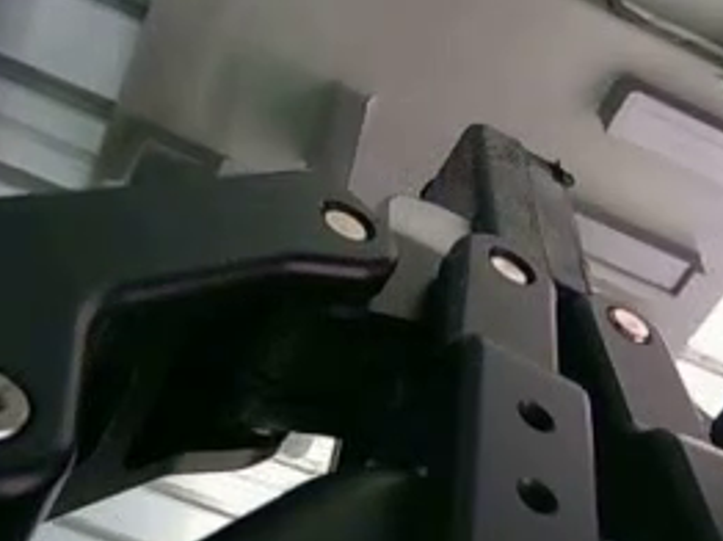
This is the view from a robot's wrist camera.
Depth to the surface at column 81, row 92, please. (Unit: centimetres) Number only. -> 36.8
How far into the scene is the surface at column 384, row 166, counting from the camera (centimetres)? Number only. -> 36.3
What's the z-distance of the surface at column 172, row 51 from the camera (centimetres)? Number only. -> 35.1
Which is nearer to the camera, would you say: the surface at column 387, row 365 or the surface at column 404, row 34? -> surface at column 387, row 365
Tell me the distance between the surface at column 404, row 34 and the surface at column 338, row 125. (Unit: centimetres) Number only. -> 3.5
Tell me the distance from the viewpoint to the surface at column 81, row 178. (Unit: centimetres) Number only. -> 38.7
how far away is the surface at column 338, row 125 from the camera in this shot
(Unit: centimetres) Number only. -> 34.5
